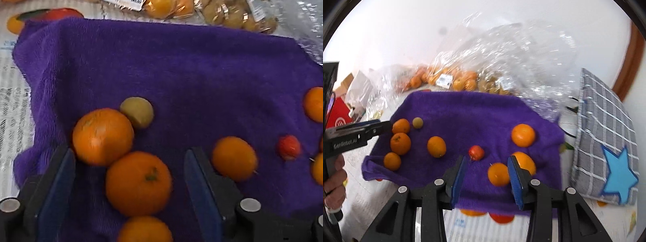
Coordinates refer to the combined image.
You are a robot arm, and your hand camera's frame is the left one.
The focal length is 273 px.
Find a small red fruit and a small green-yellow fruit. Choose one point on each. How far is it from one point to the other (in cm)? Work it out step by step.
Small red fruit: at (289, 146), depth ≈ 20.8 cm
Small green-yellow fruit: at (136, 112), depth ≈ 20.2 cm
Gap across the image ≈ 14.1 cm
Depth gap = 20.8 - 20.2 = 0.6 cm
Total distance = √(gap across the image² + depth gap²) = √(14.1² + 0.6²) = 14.1 cm
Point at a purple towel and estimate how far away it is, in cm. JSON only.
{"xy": [178, 64], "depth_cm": 26.4}
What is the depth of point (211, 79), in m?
0.262
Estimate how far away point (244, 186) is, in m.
0.196
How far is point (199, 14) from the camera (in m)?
0.326
